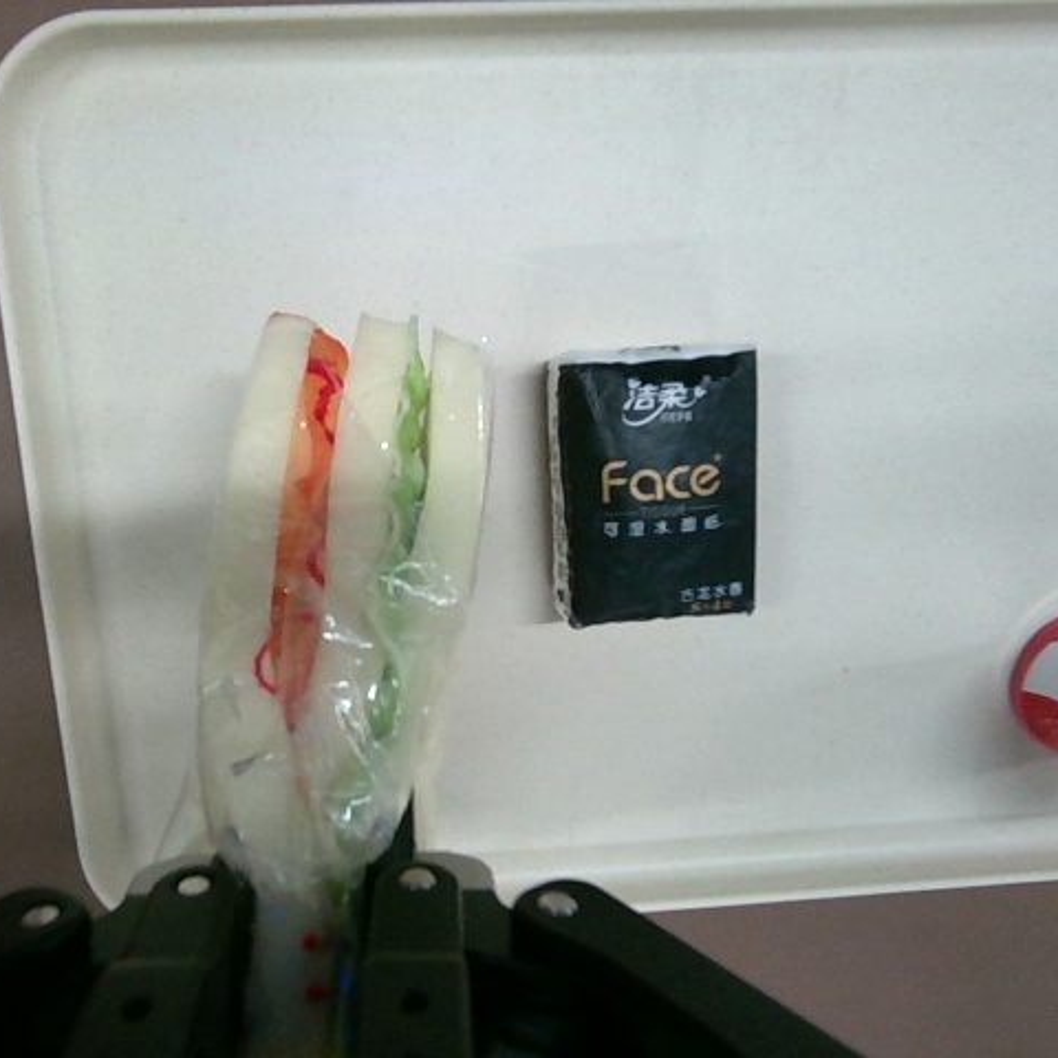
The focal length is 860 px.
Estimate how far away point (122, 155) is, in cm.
23.3
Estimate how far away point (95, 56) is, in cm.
22.7
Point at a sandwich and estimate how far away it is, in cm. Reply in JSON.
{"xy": [349, 596], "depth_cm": 14.4}
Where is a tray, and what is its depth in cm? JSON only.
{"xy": [825, 133], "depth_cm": 24.0}
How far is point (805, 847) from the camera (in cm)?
28.5
